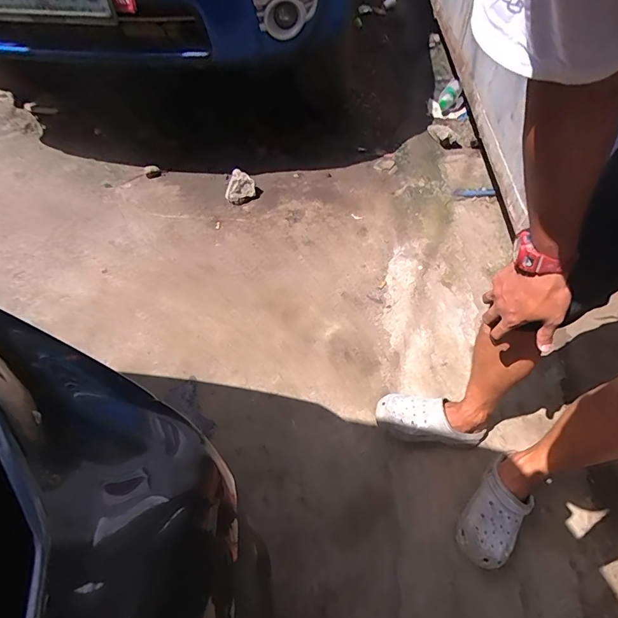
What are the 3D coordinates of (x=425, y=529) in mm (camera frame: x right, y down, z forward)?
(257, 485, 842)

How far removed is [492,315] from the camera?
614 millimetres

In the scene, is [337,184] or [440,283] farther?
[337,184]

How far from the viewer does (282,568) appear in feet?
2.626

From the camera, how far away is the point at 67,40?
1243 mm

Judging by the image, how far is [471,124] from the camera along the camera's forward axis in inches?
72.98

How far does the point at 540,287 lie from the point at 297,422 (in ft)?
2.178

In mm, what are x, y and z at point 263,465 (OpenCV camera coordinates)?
(-103, 361, 913)

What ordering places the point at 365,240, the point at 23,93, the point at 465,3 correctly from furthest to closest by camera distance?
the point at 23,93
the point at 465,3
the point at 365,240

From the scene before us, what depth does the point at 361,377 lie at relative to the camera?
1.088m

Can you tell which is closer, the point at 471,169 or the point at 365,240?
the point at 365,240

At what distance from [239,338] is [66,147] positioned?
1196mm

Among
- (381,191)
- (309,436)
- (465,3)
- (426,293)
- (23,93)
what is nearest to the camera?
(309,436)

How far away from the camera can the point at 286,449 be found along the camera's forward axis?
94.6cm

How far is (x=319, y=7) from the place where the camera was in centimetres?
133.1

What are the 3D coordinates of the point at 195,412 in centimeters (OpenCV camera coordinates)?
(-28.2, 26.2, 101.5)

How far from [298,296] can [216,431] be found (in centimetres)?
48.8

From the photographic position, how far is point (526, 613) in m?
0.734

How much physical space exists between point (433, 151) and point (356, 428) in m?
1.314

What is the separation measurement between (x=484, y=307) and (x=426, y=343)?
10.02 inches

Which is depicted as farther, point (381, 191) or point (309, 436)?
point (381, 191)

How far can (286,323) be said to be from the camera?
1.219 meters

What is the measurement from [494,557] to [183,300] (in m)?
1.046
